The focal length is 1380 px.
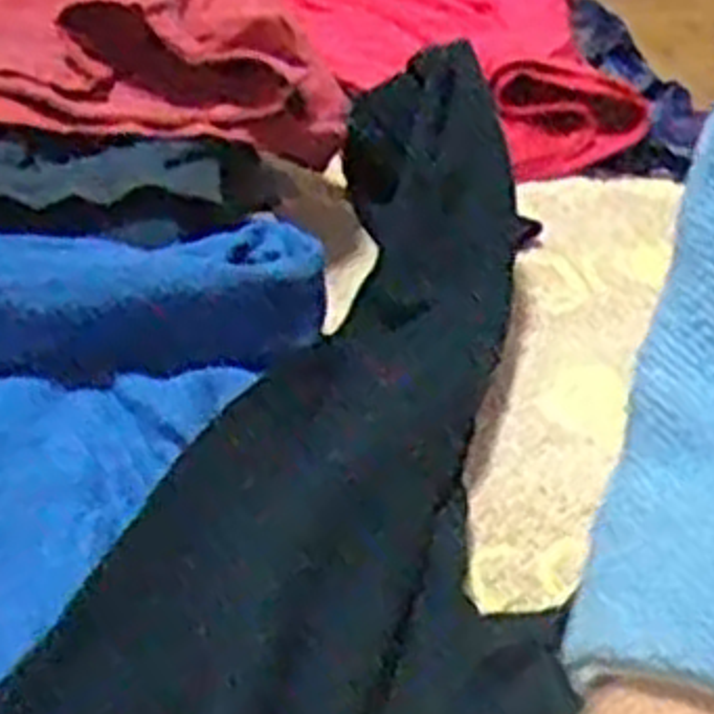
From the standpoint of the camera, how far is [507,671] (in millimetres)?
394

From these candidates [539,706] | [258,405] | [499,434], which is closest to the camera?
[539,706]

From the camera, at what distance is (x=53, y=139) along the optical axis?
54.1 centimetres

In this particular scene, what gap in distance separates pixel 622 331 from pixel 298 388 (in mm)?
174

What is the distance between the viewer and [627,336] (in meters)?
0.589

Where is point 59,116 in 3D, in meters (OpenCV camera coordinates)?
(-0.120, -0.097, 0.550)

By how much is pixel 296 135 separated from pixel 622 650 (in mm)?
361

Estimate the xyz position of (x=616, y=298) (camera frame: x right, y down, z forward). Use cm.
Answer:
(11.4, -2.6, 61.8)

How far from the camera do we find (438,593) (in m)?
0.413

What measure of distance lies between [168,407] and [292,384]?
0.044 m

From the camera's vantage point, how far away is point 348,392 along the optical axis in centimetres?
47.9

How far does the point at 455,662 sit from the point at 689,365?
0.153m

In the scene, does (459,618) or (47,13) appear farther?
(47,13)

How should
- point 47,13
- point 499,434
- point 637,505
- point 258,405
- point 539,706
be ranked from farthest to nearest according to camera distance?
point 47,13 > point 499,434 > point 258,405 > point 539,706 > point 637,505

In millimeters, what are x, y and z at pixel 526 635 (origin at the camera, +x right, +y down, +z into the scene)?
(50, 82, 411)

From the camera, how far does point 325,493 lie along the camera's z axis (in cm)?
43.7

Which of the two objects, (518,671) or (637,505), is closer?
(637,505)

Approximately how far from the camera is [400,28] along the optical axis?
0.807m

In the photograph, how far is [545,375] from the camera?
558 mm

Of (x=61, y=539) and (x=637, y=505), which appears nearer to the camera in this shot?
(x=637, y=505)

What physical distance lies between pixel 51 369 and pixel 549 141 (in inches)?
13.34

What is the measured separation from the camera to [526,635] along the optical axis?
411 millimetres

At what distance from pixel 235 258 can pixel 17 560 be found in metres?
0.149
